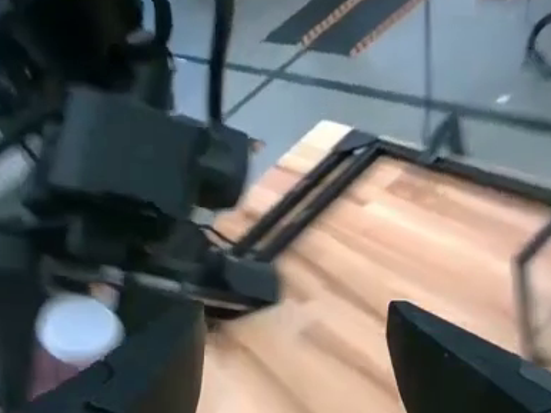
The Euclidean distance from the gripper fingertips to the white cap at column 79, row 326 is 10 cm.
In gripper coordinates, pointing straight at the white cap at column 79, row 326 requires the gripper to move down.
